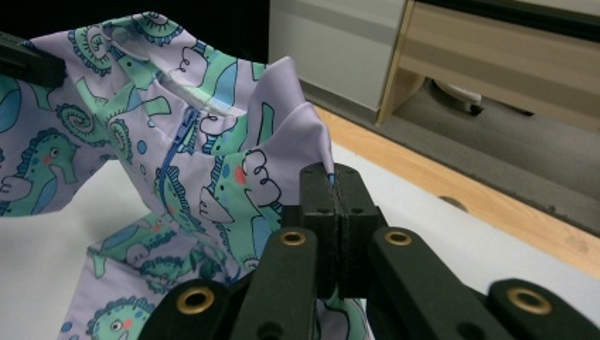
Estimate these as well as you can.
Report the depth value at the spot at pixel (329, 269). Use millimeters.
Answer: 81 millimeters
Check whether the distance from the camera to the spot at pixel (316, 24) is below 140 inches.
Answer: yes
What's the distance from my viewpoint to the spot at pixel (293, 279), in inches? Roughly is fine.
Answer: 2 inches
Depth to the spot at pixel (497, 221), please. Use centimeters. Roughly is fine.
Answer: 40 centimeters
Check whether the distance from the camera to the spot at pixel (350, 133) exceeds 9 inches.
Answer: yes
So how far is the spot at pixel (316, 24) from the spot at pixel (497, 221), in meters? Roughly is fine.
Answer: 1.38 meters
